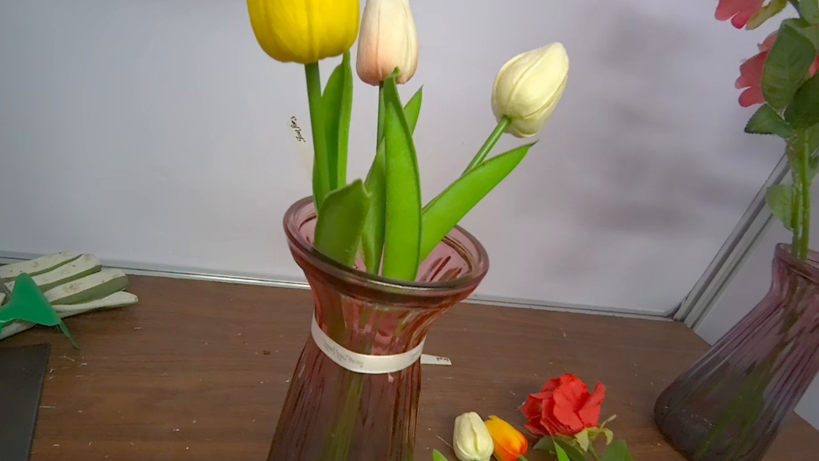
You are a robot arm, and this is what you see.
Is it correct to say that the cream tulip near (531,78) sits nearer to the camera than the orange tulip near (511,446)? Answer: yes
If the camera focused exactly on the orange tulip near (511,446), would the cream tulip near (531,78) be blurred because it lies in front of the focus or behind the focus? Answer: in front of the focus
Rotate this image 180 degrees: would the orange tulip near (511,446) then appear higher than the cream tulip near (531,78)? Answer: yes
